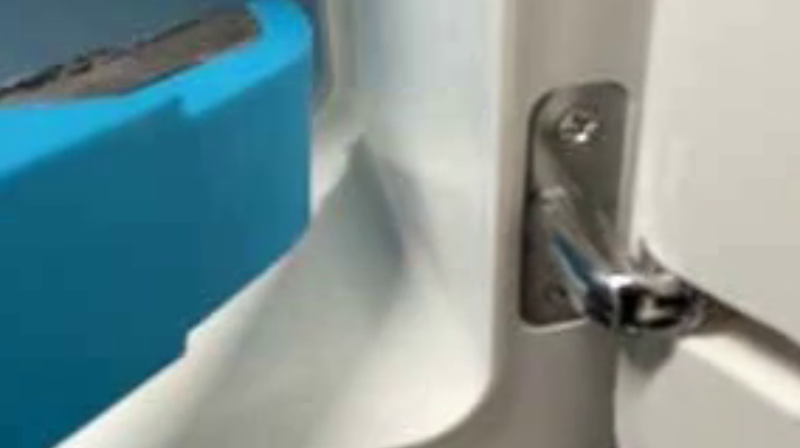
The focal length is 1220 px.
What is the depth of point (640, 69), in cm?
13.3
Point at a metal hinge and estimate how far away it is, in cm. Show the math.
Position in the image: (581, 274)
Endpoints: (615, 85), (615, 328)
Size in the image = 328 - 85 = 243 px
Physical size ≈ 2.8 cm
Depth = focal length * physical size / size in the image = 1220 * 2.8 / 243 = 14.1 cm
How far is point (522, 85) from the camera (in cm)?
13.8
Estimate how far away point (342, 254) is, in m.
0.195
